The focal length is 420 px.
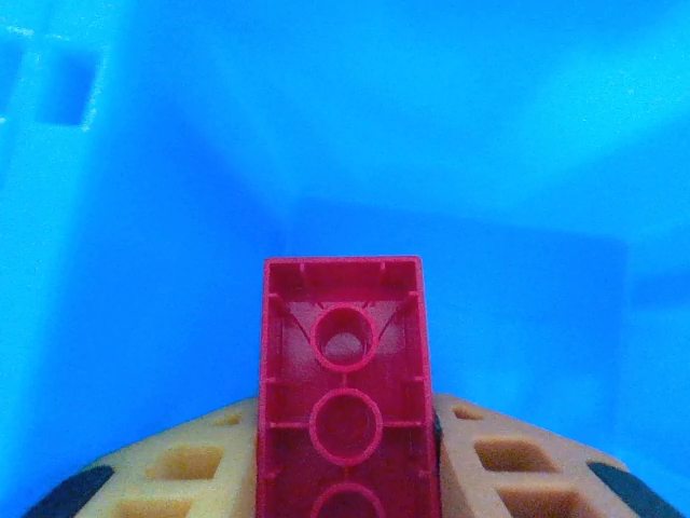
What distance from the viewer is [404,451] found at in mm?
78

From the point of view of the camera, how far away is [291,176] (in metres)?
0.15

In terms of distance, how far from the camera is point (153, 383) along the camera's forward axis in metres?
0.08

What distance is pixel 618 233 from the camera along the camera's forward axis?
15.1cm

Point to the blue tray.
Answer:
[485,151]

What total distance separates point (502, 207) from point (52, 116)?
0.13m

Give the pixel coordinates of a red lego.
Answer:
[344,367]

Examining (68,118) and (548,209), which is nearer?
(68,118)

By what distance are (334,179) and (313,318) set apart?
75 millimetres

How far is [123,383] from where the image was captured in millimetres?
75

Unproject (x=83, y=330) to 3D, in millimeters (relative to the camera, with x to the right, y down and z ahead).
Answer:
(-39, 11, 65)

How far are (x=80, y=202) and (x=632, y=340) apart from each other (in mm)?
161

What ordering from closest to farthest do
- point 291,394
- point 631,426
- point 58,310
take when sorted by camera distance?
point 58,310 < point 291,394 < point 631,426

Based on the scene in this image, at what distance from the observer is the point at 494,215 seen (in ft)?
0.51

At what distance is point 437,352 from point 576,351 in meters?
0.05

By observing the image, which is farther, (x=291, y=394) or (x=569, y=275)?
(x=569, y=275)

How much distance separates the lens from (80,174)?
0.06 meters

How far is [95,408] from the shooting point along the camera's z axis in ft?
0.22

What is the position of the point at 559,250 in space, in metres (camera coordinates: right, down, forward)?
(0.079, -0.003, 0.151)
